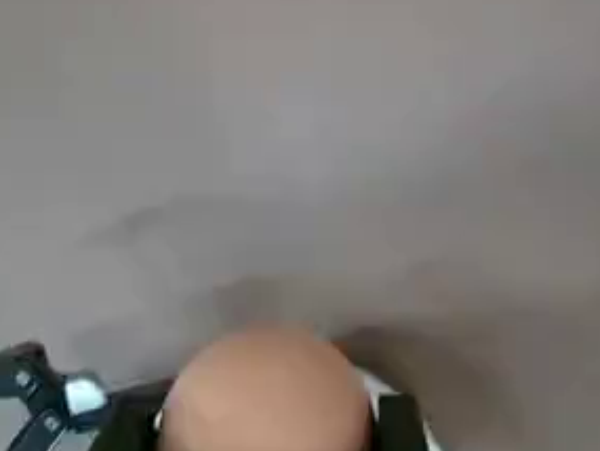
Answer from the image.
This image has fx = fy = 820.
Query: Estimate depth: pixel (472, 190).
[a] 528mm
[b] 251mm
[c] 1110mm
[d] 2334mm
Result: b
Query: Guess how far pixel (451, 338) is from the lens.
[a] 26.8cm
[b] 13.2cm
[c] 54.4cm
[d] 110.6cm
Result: a
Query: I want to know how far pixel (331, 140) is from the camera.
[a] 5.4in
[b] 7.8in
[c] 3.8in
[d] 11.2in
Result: d
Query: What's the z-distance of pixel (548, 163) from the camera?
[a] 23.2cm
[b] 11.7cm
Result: a
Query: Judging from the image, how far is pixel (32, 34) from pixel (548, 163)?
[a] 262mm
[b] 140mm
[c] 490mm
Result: a
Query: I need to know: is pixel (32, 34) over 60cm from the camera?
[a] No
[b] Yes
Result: a
